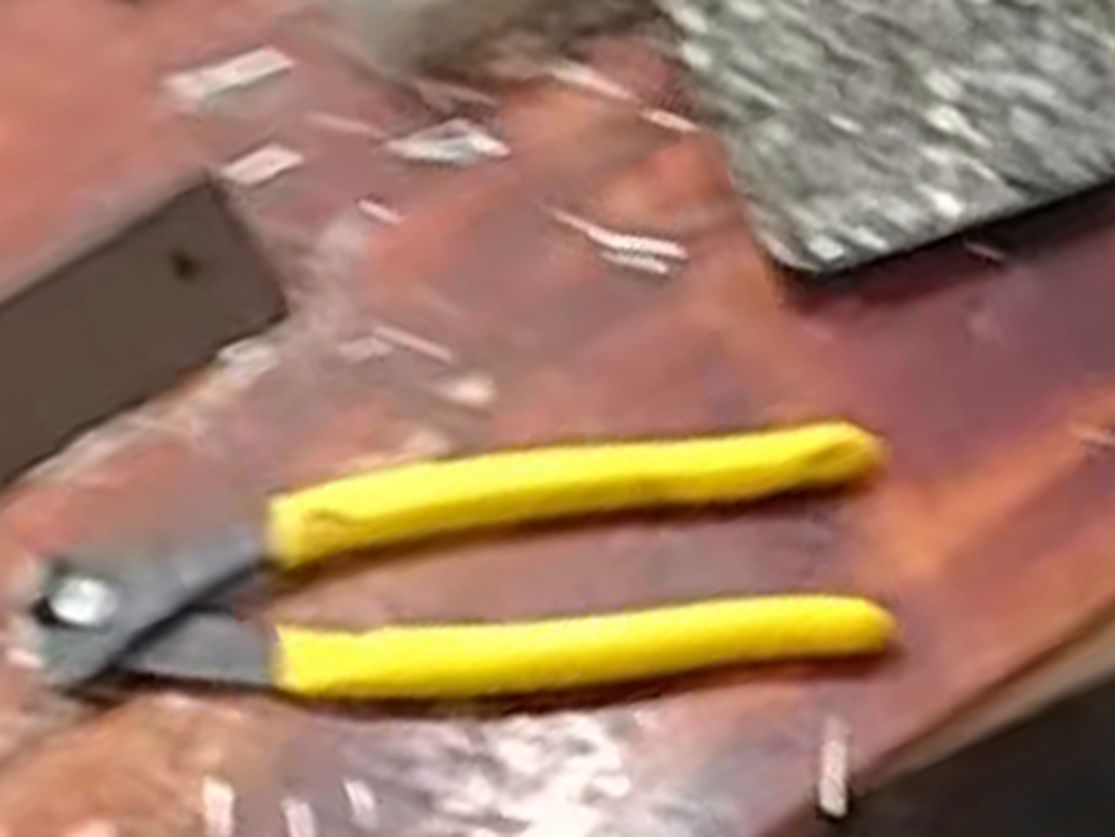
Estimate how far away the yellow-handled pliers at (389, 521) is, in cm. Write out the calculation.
Opposite edges: (53, 565), (883, 471)
Actual size across the line of sight ≈ 16.4 cm
Apparent size = sqrt((883 - 53)^2 + (565 - 471)^2) = 835 px
Focal length ≈ 2430 px
Distance = focal length * actual size / apparent size = 2430 * 16.4 / 835 = 47.7 cm
